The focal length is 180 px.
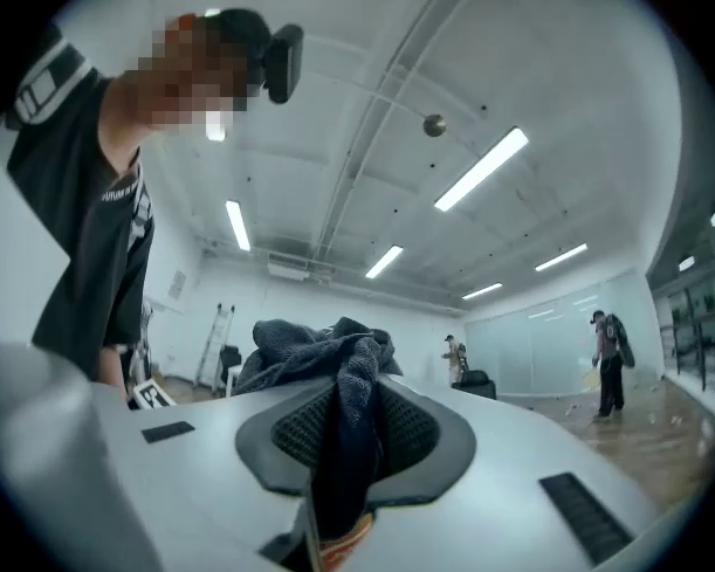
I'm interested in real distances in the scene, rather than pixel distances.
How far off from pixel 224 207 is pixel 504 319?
24.691 ft

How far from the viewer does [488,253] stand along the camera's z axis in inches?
157.80

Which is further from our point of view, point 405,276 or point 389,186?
point 405,276

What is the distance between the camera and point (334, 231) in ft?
11.369

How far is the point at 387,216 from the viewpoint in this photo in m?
3.306

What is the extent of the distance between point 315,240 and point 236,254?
238.3cm

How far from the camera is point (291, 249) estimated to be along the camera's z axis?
4.170 m

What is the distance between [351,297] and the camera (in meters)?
4.869

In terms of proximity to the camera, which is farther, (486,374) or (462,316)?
(462,316)

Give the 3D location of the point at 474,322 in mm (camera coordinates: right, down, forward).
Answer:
(3946, 1223, 5261)

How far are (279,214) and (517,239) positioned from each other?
5405 mm

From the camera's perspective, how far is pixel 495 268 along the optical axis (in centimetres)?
453.8

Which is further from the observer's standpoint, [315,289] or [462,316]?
[462,316]

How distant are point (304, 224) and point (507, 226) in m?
4.314

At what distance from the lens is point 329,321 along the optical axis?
4458mm

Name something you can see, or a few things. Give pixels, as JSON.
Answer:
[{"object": "cloth", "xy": [332, 365]}]

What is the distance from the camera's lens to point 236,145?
1.807m

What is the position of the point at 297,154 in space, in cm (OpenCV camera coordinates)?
(-82.8, -181.4, 206.4)
